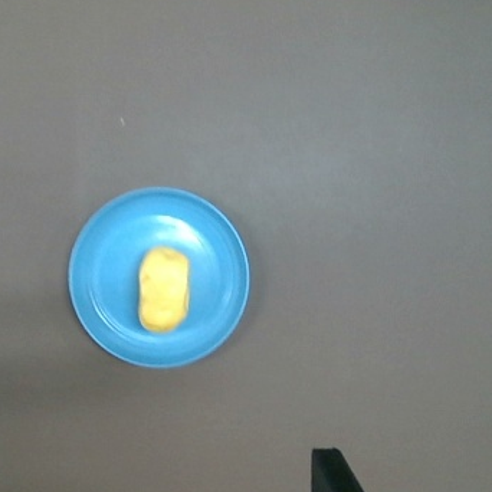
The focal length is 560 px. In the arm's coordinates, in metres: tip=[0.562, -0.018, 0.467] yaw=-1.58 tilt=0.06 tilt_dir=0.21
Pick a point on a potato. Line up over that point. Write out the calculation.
Potato: pixel (163, 291)
Spot straight below the gripper: (176, 291)
Gap right in the image ≈ -0.013 m
Gap up in the image ≈ 0.001 m
Image right, in the arm's axes = (cos(yaw), sin(yaw)) = (cos(-1.58), sin(-1.58)) = (-0.009, -1.000)
Image up, in the arm's axes = (-sin(yaw), cos(yaw)) = (1.000, -0.009)
Move = gap right × image right + gap up × image up = -0.013 × (-0.009, -1.000) + 0.001 × (1.000, -0.009) = (0.001, 0.013) m
New position = tip + move = (0.562, -0.018) + (0.001, 0.013) = (0.563, -0.005) m
Length of the move = √(0.001² + 0.013²) = 0.013 m
Lined up before moving (within 0.02 m)? 0.013 < 0.02, so yes
